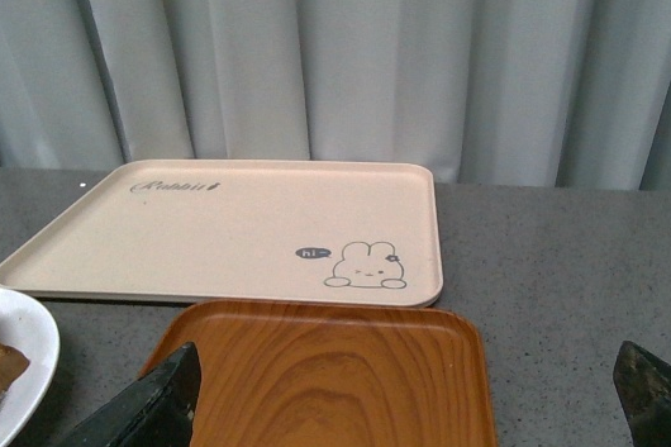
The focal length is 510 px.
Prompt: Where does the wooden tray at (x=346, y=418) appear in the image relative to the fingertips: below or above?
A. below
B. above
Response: A.

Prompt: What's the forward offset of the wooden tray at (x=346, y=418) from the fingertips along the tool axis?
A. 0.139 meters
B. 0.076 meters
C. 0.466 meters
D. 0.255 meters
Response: A.

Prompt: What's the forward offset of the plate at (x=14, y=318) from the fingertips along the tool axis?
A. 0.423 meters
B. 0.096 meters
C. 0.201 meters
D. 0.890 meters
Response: C.

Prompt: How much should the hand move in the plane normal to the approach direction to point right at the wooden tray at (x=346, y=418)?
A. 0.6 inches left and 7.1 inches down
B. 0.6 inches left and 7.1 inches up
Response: A.

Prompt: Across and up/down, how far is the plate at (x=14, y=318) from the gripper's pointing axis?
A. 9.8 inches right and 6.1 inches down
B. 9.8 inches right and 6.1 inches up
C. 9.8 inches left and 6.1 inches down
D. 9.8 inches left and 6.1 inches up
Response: C.

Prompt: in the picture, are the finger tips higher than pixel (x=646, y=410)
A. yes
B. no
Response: A.

